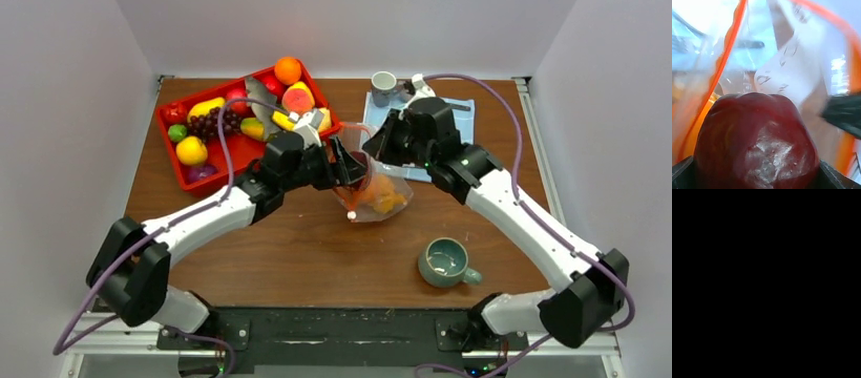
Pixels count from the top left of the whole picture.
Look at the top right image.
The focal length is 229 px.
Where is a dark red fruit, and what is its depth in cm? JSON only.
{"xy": [756, 175], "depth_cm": 10.5}
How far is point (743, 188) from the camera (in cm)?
10.3
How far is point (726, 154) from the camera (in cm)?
10.7
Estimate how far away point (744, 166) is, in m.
0.10
